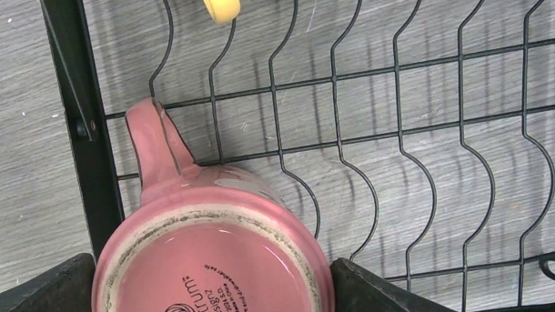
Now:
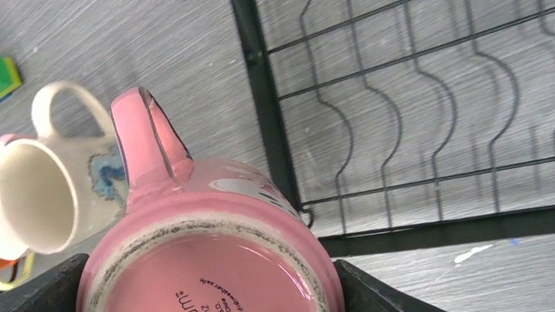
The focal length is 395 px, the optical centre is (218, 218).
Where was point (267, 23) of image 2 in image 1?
[106, 77]
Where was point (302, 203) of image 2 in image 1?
hidden
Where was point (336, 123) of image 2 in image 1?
hidden
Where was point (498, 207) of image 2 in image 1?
out of view
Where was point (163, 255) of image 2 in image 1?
moved
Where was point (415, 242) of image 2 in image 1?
out of view
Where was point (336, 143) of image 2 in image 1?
hidden
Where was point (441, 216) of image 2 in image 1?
out of view
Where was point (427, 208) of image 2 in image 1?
out of view
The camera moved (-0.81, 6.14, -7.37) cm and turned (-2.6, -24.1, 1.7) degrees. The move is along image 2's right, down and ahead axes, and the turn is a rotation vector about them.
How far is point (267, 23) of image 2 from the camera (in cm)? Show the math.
Same point in image 1: (106, 77)
Lens distortion: small
Corrected for the turn = (106, 77) rotated by (2.6, 24.1, -1.7) degrees = (271, 62)
Parallax in y = 62 - 23 = 39 px
Pixels from centre = 62 - 218 = -156 px
Depth = (focal length * move down - pixels from centre * move ahead) / parallax = (395 * 6.14 - (-156) * (-7.37)) / 39 = (2425.3 - 1149.72) / 39 = 1275.58 / 39 = 32.7 cm
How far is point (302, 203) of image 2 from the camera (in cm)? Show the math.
Same point in image 1: hidden, so can't triangulate
Depth: about 35.5 cm
